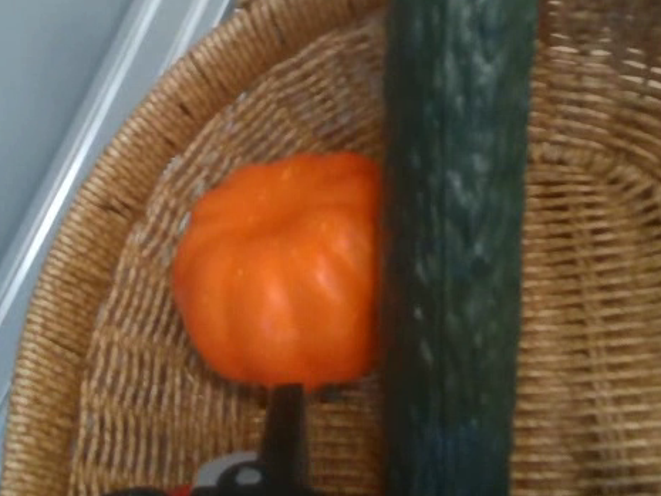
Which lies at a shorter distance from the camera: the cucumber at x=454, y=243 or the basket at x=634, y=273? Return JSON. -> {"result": "cucumber"}
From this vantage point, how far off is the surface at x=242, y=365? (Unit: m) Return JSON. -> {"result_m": 0.247}
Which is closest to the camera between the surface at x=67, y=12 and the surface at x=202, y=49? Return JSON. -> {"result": "surface at x=202, y=49"}
